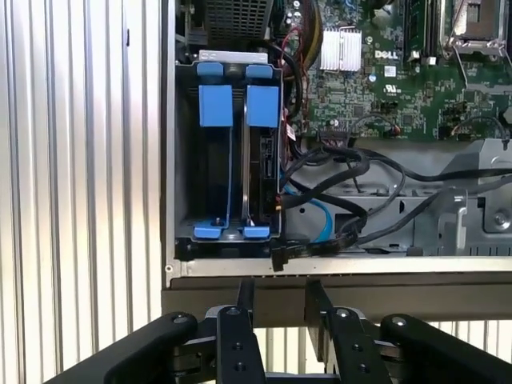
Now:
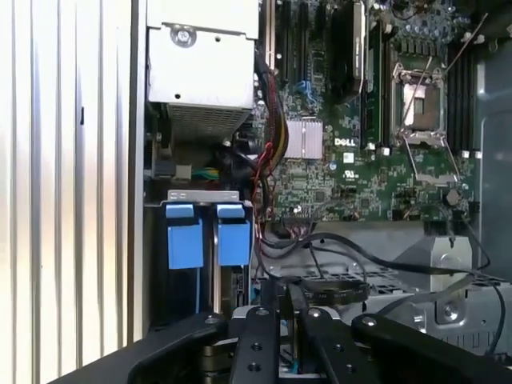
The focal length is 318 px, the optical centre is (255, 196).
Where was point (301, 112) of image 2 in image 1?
[339, 23]
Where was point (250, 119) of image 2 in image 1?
[285, 31]
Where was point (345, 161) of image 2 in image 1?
[386, 74]
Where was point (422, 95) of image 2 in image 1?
[478, 1]
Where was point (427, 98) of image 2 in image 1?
[484, 4]
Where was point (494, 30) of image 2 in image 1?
out of view
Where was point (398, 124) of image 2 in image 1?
[447, 34]
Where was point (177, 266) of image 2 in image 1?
[207, 123]
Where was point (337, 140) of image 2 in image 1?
[377, 52]
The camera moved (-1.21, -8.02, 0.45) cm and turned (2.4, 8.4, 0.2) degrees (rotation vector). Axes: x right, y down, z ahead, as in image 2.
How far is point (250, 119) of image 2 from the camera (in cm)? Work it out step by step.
Match in image 1: (285, 31)
Lens distortion: small
Without the rotation = (285, 31) rotated by (-2.4, -8.4, -0.2) degrees = (238, 48)
Disparity in y = 48 − 119 = -71 px
Pixels from centre = 48 − 196 = -148 px
Depth = (focal length × move down − pixels from centre × move ahead) / disparity = (318 × (-8.02) − (-148) × 0.45) / (-71) = (-2550.36 − (-66.6)) / (-71) = -2483.76 / (-71) = 35.0 cm
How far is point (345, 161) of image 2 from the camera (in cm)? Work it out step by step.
Match in image 1: (386, 74)
Lens distortion: small
Without the rotation = (386, 74) rotated by (-2.4, -8.4, -0.2) degrees = (332, 94)
Disparity in y = 94 − 161 = -67 px
Pixels from centre = 94 − 196 = -102 px
Depth = (focal length × move down − pixels from centre × move ahead) / disparity = (318 × (-8.02) − (-102) × 0.45) / (-67) = (-2550.36 − (-45.9)) / (-67) = -2504.46 / (-67) = 37.4 cm
